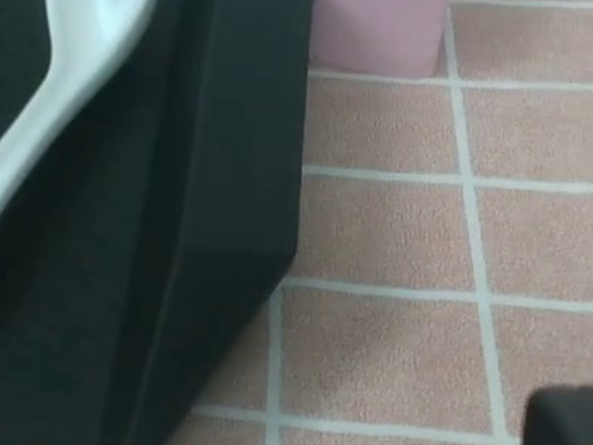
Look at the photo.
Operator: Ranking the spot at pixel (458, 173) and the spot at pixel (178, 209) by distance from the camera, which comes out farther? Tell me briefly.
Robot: The spot at pixel (458, 173), I'd say.
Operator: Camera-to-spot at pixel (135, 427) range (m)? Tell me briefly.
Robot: Around 0.268 m.
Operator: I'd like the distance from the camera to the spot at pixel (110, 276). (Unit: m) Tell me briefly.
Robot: Maybe 0.315 m.
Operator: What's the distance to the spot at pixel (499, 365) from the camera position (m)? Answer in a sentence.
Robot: That's 0.313 m.
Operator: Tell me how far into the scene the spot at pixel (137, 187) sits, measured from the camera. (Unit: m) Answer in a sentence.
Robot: It's 0.338 m away.
